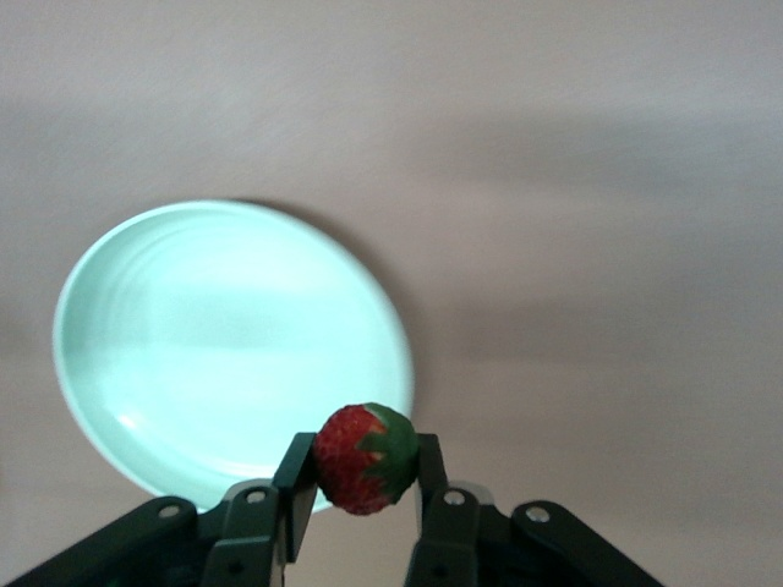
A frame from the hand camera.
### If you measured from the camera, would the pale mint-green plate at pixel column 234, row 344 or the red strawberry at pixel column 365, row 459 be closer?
red strawberry

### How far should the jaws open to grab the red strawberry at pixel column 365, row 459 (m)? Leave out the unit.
0.030

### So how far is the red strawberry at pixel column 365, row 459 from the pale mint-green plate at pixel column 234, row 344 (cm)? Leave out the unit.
17.0

